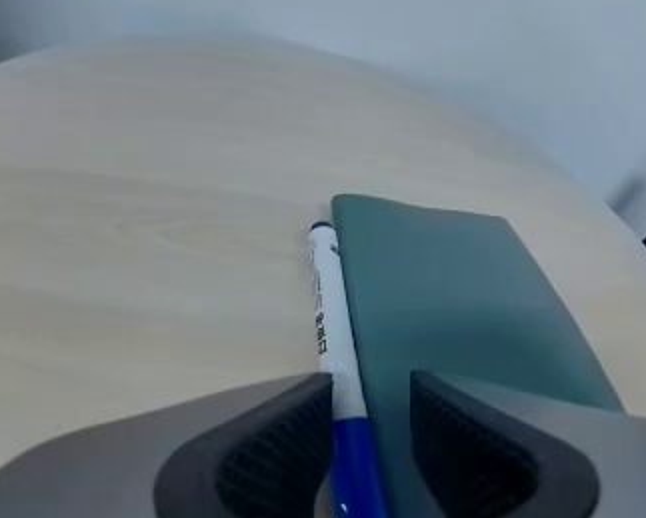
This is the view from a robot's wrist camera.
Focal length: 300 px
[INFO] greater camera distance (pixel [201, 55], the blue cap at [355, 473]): Pixel [201, 55]
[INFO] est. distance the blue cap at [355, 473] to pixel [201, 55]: 20 inches
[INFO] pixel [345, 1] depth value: 20 inches
